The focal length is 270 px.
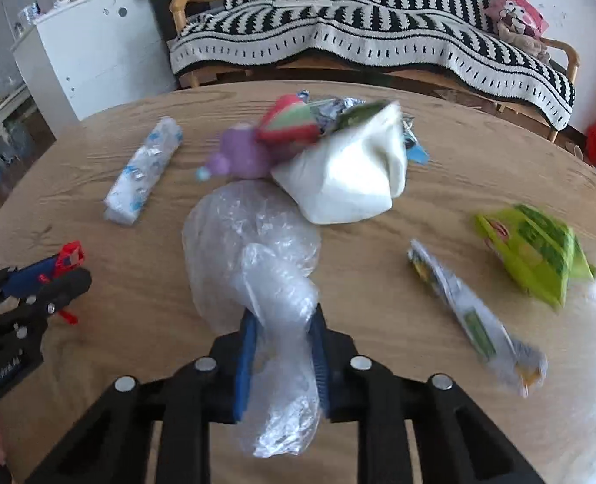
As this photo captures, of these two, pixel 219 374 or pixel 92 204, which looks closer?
pixel 219 374

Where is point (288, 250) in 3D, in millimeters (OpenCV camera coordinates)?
(-5, 4, 122)

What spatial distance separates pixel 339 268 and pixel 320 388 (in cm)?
7.9

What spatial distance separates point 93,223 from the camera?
185 mm

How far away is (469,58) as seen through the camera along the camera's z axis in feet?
1.856

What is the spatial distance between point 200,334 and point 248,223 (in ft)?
0.209

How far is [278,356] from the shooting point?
0.302 ft

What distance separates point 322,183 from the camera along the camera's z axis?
11.6 cm

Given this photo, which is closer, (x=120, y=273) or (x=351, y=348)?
(x=351, y=348)

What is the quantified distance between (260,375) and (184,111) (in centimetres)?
31.0

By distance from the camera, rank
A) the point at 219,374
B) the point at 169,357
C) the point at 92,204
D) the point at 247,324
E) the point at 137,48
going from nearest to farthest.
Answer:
the point at 219,374 → the point at 247,324 → the point at 169,357 → the point at 92,204 → the point at 137,48

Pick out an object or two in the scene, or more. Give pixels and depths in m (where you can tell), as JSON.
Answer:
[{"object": "green wrapper", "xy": [536, 253]}, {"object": "white paper bag", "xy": [351, 173], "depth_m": 0.117}, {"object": "thin wrapper", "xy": [468, 312], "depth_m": 0.113}, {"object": "crumpled clear plastic bag", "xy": [253, 243]}]

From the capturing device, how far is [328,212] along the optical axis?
0.128 meters

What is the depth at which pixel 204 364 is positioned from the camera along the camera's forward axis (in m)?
0.073

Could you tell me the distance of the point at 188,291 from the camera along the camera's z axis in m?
0.142

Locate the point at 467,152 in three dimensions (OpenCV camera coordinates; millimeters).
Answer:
(157, -83, 200)

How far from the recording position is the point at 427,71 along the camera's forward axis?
670 mm

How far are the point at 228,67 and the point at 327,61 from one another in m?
0.372
